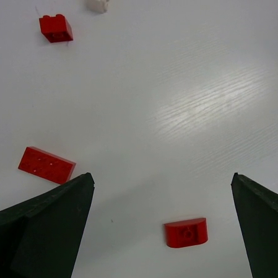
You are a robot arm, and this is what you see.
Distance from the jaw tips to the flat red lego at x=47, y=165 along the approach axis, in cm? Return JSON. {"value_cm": 10.9}
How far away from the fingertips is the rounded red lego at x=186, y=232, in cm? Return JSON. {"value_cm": 21.9}
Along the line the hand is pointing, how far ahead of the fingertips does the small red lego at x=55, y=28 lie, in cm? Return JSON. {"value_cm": 23.3}
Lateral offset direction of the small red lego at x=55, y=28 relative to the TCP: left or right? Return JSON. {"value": "left"}
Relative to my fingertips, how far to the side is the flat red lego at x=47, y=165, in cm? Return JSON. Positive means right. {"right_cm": -15.8}
